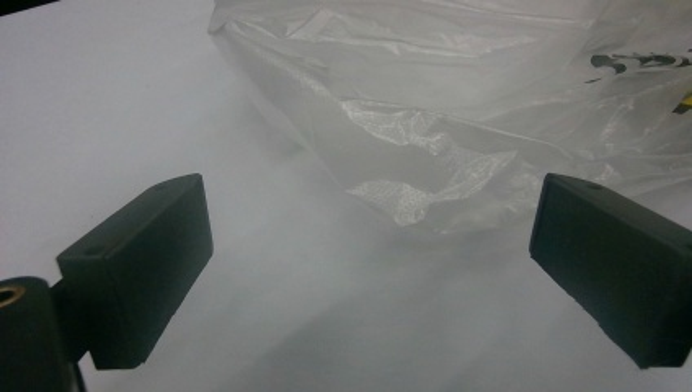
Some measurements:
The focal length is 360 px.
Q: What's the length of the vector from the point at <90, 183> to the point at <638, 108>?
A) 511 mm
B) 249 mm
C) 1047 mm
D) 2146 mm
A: B
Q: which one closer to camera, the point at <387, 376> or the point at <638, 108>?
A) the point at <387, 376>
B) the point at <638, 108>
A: A
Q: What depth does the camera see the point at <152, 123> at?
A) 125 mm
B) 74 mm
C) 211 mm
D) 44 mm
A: C
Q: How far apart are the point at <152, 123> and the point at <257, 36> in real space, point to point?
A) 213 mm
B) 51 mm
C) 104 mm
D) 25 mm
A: C
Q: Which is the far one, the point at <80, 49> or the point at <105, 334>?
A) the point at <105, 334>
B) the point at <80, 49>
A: B
